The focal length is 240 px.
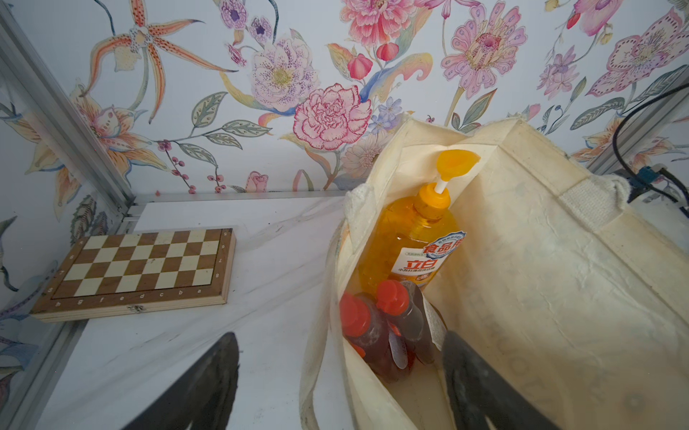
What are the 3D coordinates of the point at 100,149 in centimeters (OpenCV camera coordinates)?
(-44.4, -10.3, 44.4)

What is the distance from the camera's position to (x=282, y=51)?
38.8 centimetres

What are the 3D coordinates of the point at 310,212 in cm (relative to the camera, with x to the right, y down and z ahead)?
(-6.6, 0.6, 52.9)

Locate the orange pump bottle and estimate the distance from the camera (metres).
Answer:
(406, 242), 0.266 metres

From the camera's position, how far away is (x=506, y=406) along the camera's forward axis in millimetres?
61

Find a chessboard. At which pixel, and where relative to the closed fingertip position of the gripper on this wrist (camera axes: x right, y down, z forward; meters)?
[142,267], offset (-0.309, 0.035, 0.280)

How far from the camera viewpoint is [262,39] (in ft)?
1.218

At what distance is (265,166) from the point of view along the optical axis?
0.530m

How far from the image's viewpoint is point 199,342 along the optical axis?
0.347 metres

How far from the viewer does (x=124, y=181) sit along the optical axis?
499 mm

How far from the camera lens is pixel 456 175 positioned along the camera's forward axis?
226 mm

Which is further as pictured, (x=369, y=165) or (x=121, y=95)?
(x=369, y=165)

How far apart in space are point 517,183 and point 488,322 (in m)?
0.158

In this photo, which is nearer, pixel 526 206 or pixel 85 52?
pixel 526 206

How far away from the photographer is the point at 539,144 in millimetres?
228

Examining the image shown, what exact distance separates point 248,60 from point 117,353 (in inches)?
17.41

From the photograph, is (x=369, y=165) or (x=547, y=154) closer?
(x=547, y=154)

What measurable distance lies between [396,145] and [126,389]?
0.427 meters

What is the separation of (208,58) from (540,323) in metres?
0.538
